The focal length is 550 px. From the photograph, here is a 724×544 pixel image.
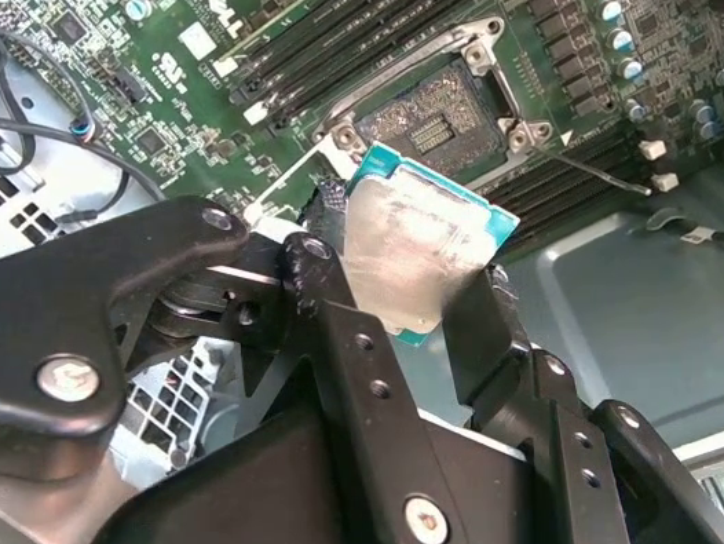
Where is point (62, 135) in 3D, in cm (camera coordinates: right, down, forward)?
(-14.4, -6.6, 26.5)

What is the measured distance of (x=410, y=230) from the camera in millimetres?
143

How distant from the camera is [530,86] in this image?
10.09 inches

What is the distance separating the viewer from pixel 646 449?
3.98 inches

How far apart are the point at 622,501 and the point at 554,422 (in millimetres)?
24

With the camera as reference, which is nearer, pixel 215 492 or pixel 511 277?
pixel 215 492

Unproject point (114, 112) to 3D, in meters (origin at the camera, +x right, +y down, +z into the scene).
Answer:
(-0.121, -0.078, 0.270)

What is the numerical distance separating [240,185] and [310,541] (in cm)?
24.8

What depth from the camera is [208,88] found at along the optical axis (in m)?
0.262

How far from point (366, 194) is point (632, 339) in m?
0.157

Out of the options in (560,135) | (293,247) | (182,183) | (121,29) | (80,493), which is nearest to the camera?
(80,493)

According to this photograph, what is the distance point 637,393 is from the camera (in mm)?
212

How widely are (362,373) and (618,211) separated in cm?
25.8

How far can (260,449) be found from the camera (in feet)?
0.225

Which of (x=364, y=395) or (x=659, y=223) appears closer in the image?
(x=364, y=395)

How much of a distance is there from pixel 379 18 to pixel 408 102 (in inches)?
1.53

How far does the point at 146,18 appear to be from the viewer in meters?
0.245

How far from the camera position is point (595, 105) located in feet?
0.840

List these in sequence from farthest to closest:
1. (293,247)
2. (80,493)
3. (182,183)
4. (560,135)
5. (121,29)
(182,183) > (560,135) > (121,29) > (293,247) > (80,493)

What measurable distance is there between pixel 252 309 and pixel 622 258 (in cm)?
22.1

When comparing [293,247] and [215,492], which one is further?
[293,247]

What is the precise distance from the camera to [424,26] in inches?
9.53

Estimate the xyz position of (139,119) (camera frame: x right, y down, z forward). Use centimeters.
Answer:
(-10.9, -7.5, 27.1)
